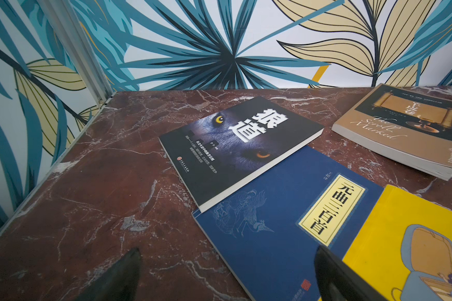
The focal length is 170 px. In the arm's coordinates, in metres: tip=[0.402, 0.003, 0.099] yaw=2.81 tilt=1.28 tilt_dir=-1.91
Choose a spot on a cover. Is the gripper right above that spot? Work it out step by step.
Cover: pixel (303, 207)
Going straight down, the gripper lands at: (225, 289)
Error right in the image ≈ 0.085 m
Error up in the image ≈ 0.067 m
Image right, in the arm's axes = (cos(yaw), sin(yaw)) = (cos(2.81), sin(2.81)) = (-0.946, 0.326)
Image up, in the arm's axes = (-sin(yaw), cos(yaw)) = (-0.326, -0.946)
Move = error right × image right + error up × image up = 0.085 × (-0.946, 0.326) + 0.067 × (-0.326, -0.946) = (-0.102, -0.036) m
Target = tip + move = (0.402, 0.003) + (-0.102, -0.036) = (0.300, -0.033) m
Length of the move = √((-0.102)² + (-0.036)²) = 0.108 m
Lined up (within 0.02 m)? 0.108 ≥ 0.02, so no
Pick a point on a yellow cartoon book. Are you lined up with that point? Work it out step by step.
Yellow cartoon book: pixel (411, 251)
Going straight down, the gripper lands at: (225, 289)
Error right in the image ≈ 0.170 m
Error up in the image ≈ 0.023 m
Image right, in the arm's axes = (cos(yaw), sin(yaw)) = (cos(2.81), sin(2.81)) = (-0.946, 0.326)
Image up, in the arm's axes = (-sin(yaw), cos(yaw)) = (-0.326, -0.946)
Move = error right × image right + error up × image up = 0.170 × (-0.946, 0.326) + 0.023 × (-0.326, -0.946) = (-0.168, 0.034) m
Target = tip + move = (0.402, 0.003) + (-0.168, 0.034) = (0.234, 0.037) m
Length of the move = √((-0.168)² + 0.034²) = 0.171 m
Lined up (within 0.02 m)? 0.171 ≥ 0.02, so no
